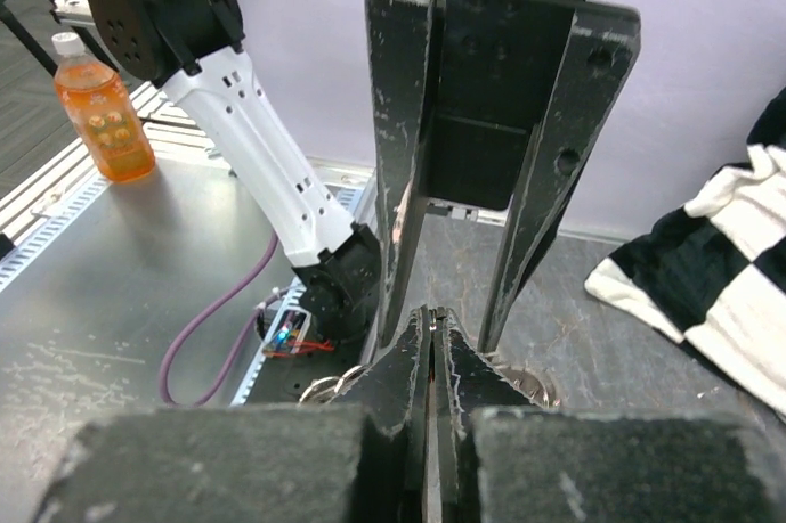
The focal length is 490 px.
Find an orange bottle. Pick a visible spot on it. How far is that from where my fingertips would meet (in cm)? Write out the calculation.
Where the fingertips would meet: at (433, 319), depth ≈ 15.0 cm
Orange bottle: at (94, 96), depth ≈ 64.4 cm
Ahead = object depth - fingertip depth = 64.4 - 15.0 = 49.4 cm
Right of the fingertips ≈ -45.3 cm
Down from the fingertips ≈ -23.8 cm
Straight-line distance = √(ahead² + right² + down²) = √(49.4² + (-45.3)² + (-23.8)²) = 71.1 cm
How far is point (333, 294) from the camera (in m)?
0.482
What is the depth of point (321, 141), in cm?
79.0
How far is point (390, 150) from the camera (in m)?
0.171
